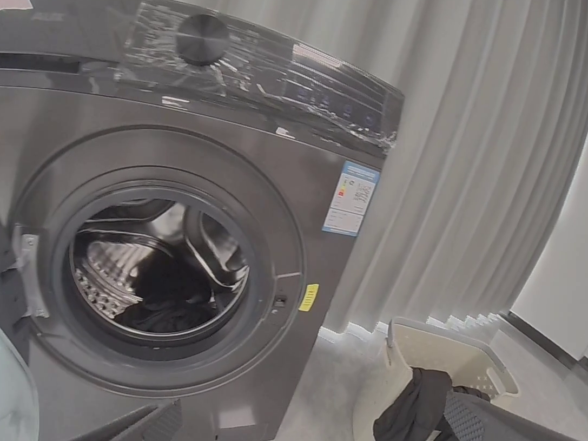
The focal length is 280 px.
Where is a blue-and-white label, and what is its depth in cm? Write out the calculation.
Location: (356, 183)
Edge pixels: (339, 233), (363, 166)
Size in the image = √((363 − 339)² + (233 − 166)²) = 71 px
Real size ≈ 10.9 cm
Depth = focal length × real size / size in the image = 280 × 10.9 / 71 = 43.0 cm
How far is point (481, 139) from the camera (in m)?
1.04
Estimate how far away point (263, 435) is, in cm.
63.4
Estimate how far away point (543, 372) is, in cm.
143.1
